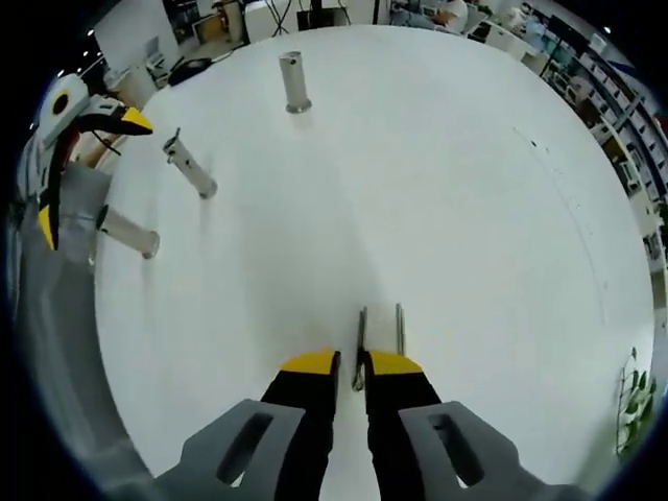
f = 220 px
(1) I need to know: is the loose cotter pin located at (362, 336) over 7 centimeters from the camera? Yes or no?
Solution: yes
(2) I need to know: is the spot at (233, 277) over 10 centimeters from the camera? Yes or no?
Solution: yes
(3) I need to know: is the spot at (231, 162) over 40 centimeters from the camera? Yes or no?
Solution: no
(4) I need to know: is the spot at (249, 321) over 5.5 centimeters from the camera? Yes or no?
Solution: yes
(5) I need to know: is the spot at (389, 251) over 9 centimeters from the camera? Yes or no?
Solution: yes
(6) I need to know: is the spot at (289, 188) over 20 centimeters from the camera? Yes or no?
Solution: no
